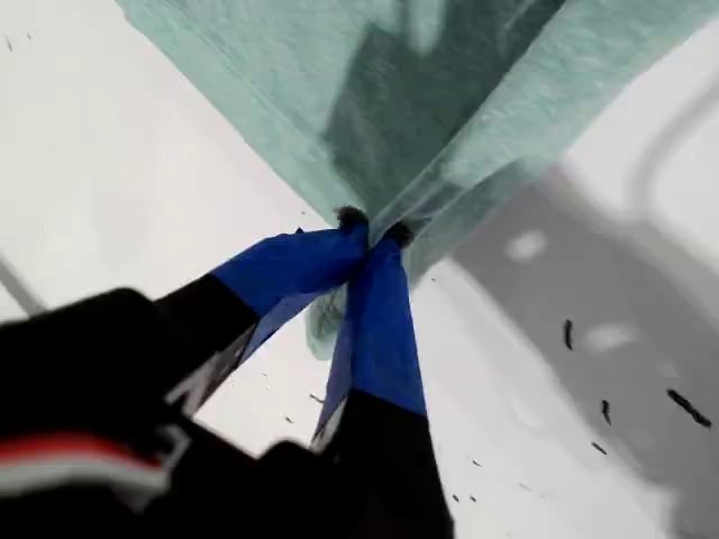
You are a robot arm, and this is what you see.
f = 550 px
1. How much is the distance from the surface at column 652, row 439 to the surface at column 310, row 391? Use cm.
14.6
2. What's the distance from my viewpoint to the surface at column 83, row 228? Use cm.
30.8
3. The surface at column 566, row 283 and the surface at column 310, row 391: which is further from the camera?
surface at column 310, row 391
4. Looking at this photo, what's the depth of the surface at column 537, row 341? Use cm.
18.6
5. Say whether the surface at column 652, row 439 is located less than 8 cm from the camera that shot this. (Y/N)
N.
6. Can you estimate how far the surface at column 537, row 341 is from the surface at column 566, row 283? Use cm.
2.5
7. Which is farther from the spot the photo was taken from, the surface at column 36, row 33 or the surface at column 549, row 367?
surface at column 36, row 33
